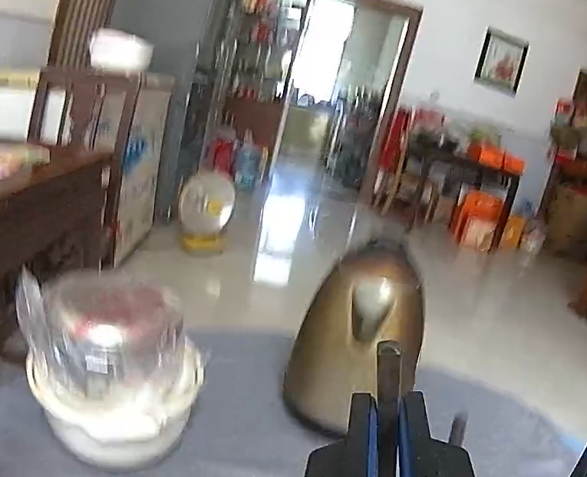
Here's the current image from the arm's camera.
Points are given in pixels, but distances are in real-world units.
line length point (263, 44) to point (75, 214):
3.9 m
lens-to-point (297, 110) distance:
4.6 m
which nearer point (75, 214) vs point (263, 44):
point (75, 214)
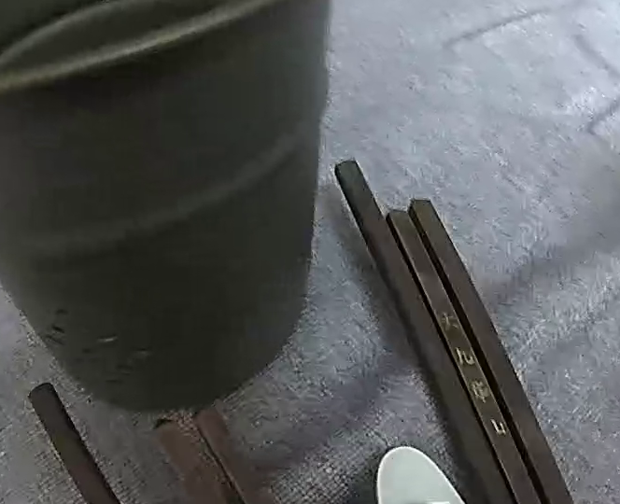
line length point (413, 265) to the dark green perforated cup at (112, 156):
0.1 m
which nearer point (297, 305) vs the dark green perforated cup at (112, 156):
the dark green perforated cup at (112, 156)
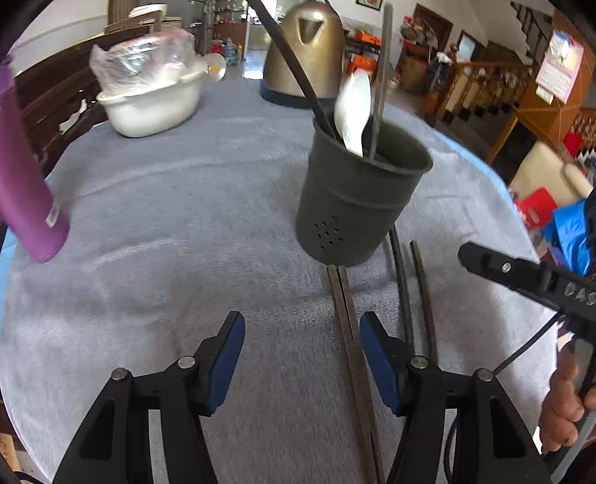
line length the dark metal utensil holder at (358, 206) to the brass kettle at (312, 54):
0.3 m
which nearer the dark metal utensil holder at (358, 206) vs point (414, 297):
the dark metal utensil holder at (358, 206)
